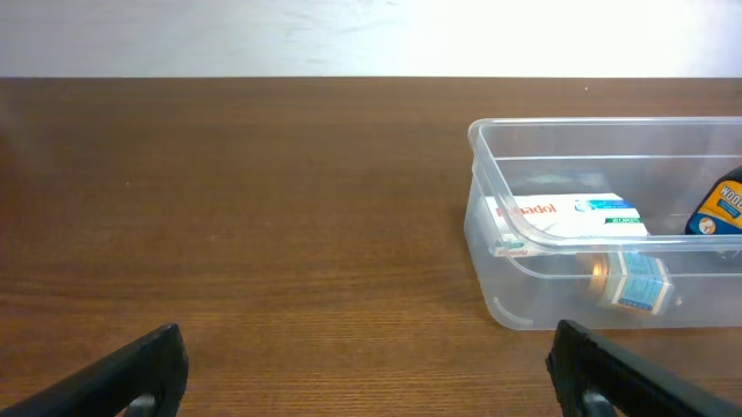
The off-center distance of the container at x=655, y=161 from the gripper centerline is 23.6 centimetres to the right.
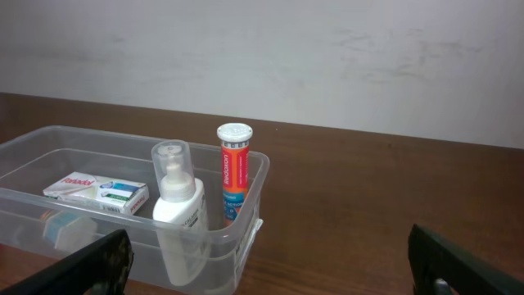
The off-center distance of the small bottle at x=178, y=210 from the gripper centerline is 6.9 centimetres to the left.
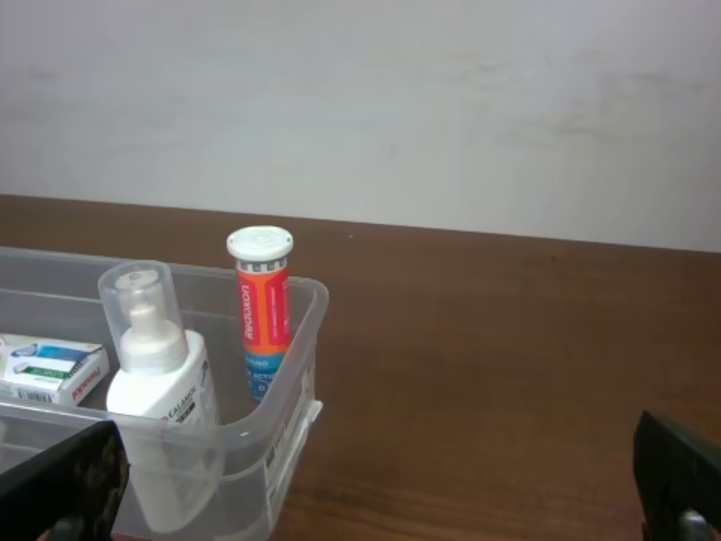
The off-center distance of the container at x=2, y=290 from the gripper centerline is 26.0 centimetres to the left.
